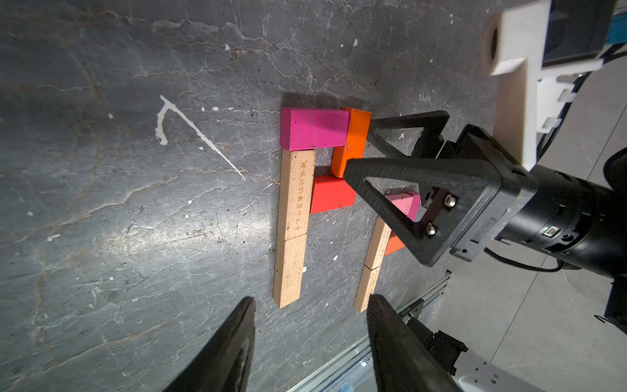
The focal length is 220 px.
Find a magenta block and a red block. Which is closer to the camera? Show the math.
Magenta block: pixel (313, 128), depth ≈ 17.2 cm
Red block: pixel (330, 193), depth ≈ 20.9 cm
Comparison: 17.2 < 20.9
Answer: magenta block
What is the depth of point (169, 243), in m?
0.147
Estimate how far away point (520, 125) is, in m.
0.129
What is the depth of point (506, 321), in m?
0.636
